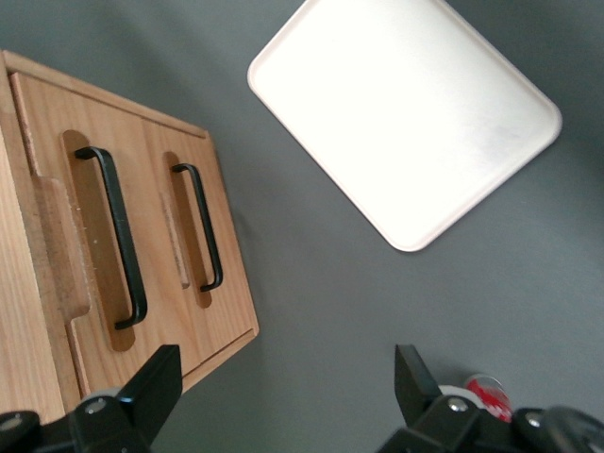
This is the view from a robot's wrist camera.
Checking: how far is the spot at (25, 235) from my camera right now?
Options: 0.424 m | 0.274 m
0.274 m
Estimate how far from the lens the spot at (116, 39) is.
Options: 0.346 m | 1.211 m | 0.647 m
0.647 m
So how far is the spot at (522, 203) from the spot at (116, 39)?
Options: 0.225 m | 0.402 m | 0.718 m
0.718 m
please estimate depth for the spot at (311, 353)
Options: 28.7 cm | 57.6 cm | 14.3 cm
57.6 cm
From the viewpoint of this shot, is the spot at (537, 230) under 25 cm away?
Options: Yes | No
No
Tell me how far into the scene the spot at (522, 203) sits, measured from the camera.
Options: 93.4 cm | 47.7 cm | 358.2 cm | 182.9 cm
47.7 cm
